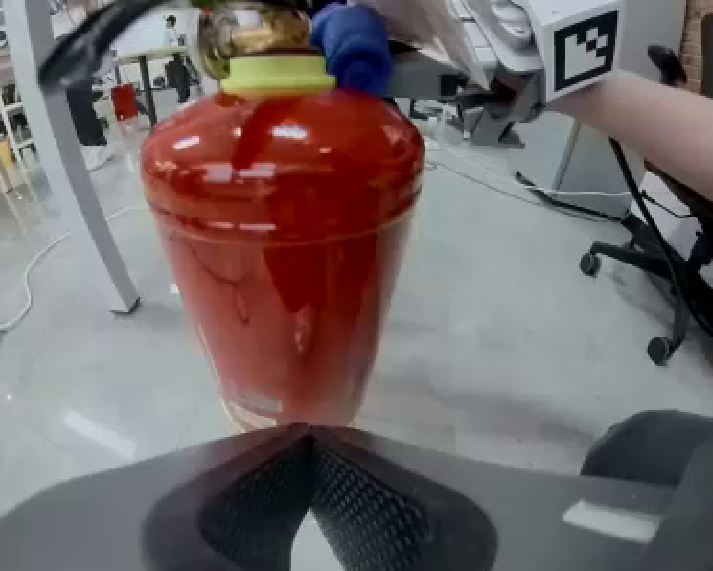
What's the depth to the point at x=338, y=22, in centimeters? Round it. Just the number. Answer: 14
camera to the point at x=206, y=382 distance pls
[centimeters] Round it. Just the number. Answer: 44
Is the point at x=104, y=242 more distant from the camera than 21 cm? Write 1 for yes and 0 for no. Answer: 1
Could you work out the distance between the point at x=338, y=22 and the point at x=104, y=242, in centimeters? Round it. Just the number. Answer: 51
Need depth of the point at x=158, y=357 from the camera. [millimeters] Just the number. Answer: 459
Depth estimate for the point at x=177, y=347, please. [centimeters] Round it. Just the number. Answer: 48
